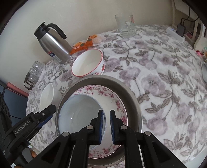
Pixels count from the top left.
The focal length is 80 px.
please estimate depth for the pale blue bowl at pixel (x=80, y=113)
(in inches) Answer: 5.9
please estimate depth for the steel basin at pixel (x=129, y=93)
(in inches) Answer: 6.2
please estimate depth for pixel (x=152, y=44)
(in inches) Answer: 9.6
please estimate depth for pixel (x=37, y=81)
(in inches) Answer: 18.6
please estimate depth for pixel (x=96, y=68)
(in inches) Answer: 8.5
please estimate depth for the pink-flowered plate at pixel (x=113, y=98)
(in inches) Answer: 6.9
